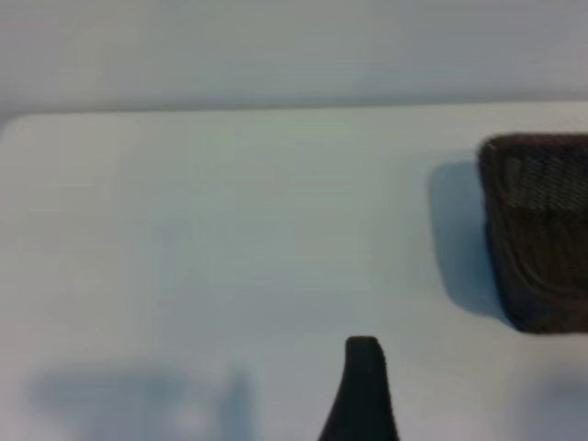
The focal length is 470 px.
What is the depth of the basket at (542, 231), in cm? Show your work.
Real size ≈ 19.8 cm
Opposite edges: (532, 134), (532, 333)
Size in the image = 333 - 134 = 199 px
Distance = focal length × real size / size in the image = 470 × 19.8 / 199 = 46.8 cm
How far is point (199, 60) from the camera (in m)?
0.58
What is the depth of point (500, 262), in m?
0.44
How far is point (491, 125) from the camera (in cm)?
61.3
